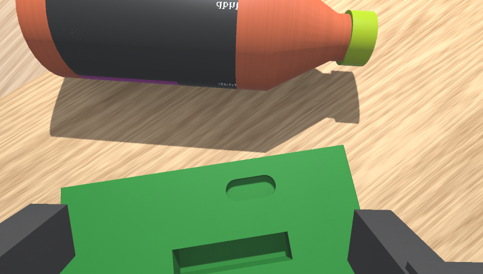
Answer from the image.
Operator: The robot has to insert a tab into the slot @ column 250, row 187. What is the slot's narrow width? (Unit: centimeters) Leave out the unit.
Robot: 1.2
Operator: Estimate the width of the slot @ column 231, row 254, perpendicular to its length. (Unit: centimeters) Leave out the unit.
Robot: 1.4
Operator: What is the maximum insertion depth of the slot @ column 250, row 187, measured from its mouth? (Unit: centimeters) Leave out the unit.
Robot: 0.4
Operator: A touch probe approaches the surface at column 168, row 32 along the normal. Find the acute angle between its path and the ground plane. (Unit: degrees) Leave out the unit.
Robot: 50
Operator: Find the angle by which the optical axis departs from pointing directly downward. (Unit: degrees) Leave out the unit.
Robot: 15
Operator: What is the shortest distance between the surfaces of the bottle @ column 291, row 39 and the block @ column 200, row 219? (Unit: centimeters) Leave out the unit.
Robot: 3.8
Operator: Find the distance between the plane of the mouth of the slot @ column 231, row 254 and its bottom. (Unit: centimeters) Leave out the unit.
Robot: 1.3
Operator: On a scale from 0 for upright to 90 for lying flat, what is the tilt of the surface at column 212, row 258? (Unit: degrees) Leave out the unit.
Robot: 90
